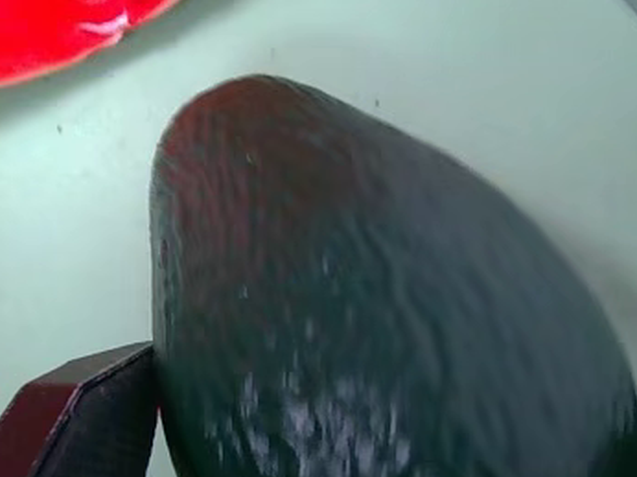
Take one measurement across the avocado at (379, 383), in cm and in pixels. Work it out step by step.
True span ~ 5.7 cm
Edge pixels: (160, 387), (633, 380)
Span in pixels = sqrt((633 - 160)**2 + (387 - 380)**2) = 473 px
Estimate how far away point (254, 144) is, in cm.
9.1
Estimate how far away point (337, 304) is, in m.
0.07
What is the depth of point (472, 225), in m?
0.09
